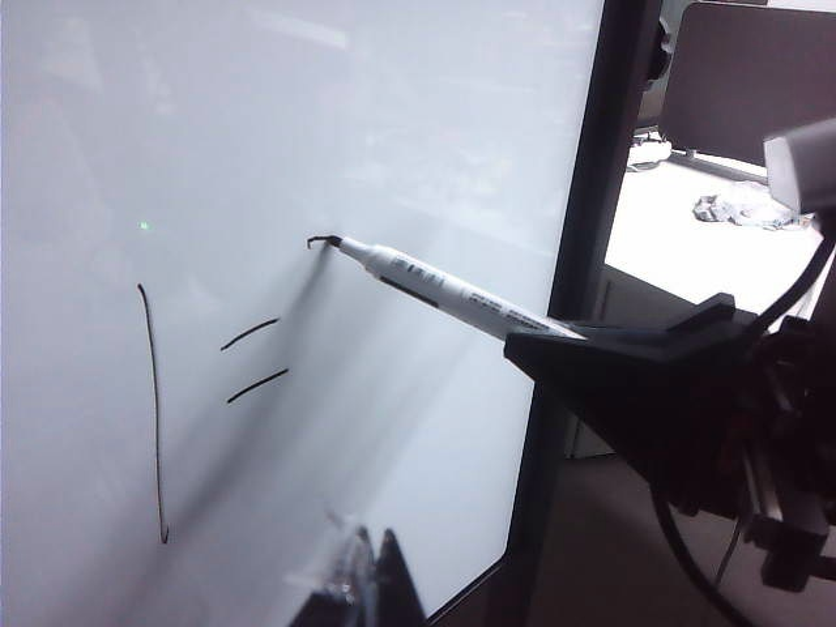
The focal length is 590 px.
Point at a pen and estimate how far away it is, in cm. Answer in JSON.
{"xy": [444, 289], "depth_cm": 24.2}
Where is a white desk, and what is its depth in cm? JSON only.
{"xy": [706, 235], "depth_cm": 104.6}
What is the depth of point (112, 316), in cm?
21.0
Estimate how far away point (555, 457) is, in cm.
49.6
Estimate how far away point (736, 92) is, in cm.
139.9
